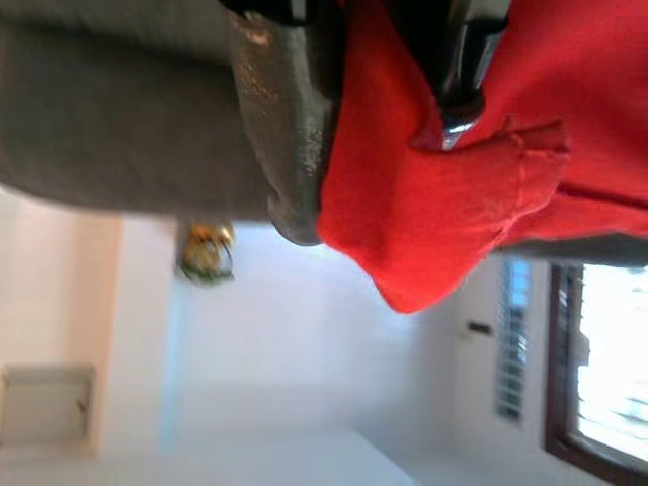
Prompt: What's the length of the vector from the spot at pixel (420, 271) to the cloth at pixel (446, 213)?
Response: 0.012 meters

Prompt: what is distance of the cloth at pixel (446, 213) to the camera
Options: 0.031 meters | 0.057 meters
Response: 0.057 meters

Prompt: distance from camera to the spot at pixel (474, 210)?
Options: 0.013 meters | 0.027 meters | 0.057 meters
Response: 0.057 meters

